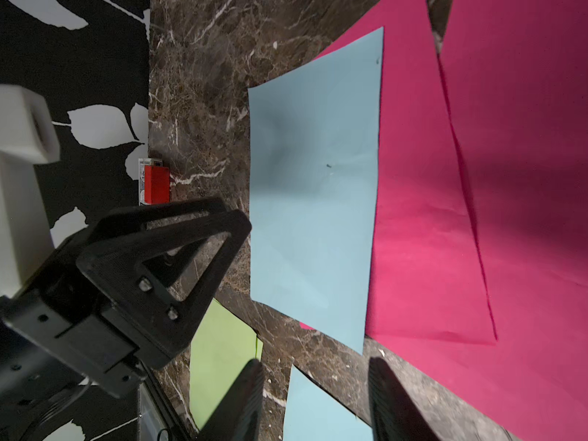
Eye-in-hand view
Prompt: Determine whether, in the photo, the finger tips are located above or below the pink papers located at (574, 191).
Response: below

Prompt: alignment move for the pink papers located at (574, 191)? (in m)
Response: right: 0.119 m, up: 0.051 m

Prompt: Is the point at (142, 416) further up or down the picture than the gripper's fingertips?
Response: down

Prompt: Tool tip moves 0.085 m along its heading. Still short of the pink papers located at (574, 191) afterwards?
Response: no

